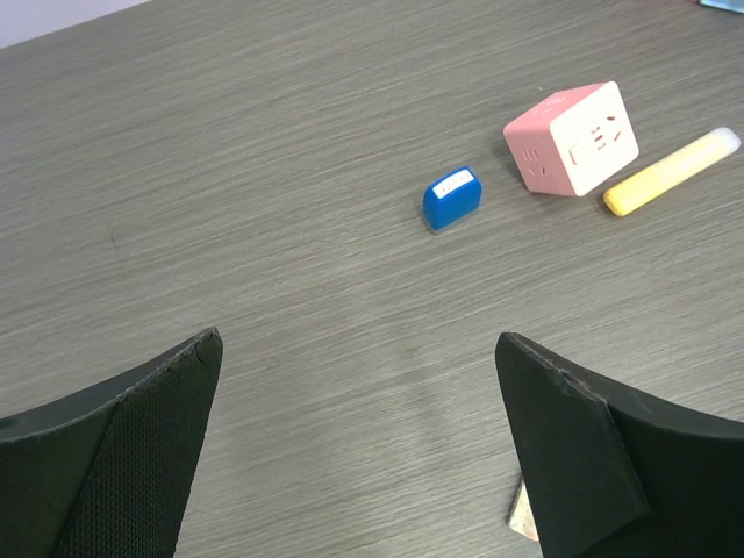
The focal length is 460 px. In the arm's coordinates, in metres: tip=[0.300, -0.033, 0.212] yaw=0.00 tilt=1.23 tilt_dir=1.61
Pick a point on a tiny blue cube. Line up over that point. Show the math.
Tiny blue cube: at (453, 197)
Going straight down, the gripper lands at: (402, 399)
Error right in the picture: about 0.045 m
Error up in the picture: about 0.136 m
Picture right, in the arm's axes = (cos(yaw), sin(yaw)) = (cos(0.00), sin(0.00)) = (1.000, 0.000)
Picture up, in the arm's axes = (-sin(yaw), cos(yaw)) = (0.000, 1.000)
Move = error right * picture right + error up * picture up = 0.045 * (1.000, 0.000) + 0.136 * (0.000, 1.000) = (0.045, 0.136) m
Target = tip + move = (0.300, -0.033) + (0.045, 0.136) = (0.345, 0.103) m
Distance to move = sqrt(0.045^2 + 0.136^2) = 0.143 m
Lined up before the move (within 0.02 m)? 0.143 >= 0.02, so no
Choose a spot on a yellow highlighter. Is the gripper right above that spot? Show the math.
Yellow highlighter: at (646, 185)
Going straight down, the gripper lands at: (402, 399)
Error right in the picture: about 0.194 m
Error up in the picture: about 0.152 m
Picture right, in the arm's axes = (cos(yaw), sin(yaw)) = (cos(0.00), sin(0.00)) = (1.000, 0.000)
Picture up, in the arm's axes = (-sin(yaw), cos(yaw)) = (0.000, 1.000)
Move = error right * picture right + error up * picture up = 0.194 * (1.000, 0.000) + 0.152 * (0.000, 1.000) = (0.194, 0.152) m
Target = tip + move = (0.300, -0.033) + (0.194, 0.152) = (0.494, 0.119) m
Distance to move = sqrt(0.194^2 + 0.152^2) = 0.246 m
Lined up (within 0.02 m)? 0.246 >= 0.02, so no
